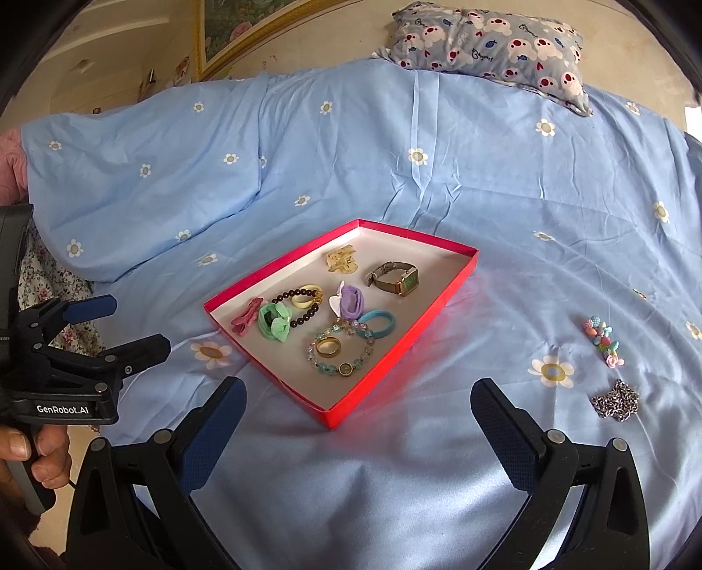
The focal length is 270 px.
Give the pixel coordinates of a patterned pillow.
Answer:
(491,44)

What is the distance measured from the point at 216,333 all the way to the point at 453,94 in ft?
2.271

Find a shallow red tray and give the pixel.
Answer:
[401, 339]

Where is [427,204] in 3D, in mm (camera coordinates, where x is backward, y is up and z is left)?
(-546, 207, -153)

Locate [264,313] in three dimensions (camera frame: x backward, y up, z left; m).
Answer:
(-0.284, -0.015, 0.101)

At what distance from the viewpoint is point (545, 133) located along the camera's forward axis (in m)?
0.403

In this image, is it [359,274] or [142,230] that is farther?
[142,230]

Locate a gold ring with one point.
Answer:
[328, 346]

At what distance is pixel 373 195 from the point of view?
0.595 metres

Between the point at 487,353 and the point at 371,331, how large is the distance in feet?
0.359

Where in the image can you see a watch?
(395, 277)

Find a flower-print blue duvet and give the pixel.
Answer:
[131, 184]

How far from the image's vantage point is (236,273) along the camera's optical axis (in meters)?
0.426

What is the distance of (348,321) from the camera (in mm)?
270

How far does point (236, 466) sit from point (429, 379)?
0.157m

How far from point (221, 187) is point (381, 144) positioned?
50.2cm

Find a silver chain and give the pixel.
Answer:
(617,401)

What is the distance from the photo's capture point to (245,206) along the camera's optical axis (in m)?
0.773

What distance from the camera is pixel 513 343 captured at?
221 mm

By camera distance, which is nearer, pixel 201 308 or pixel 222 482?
pixel 222 482

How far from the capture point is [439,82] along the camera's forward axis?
1.590ft

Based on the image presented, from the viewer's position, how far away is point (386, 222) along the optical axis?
544 millimetres

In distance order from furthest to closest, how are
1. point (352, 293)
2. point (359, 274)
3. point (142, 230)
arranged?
point (142, 230)
point (359, 274)
point (352, 293)
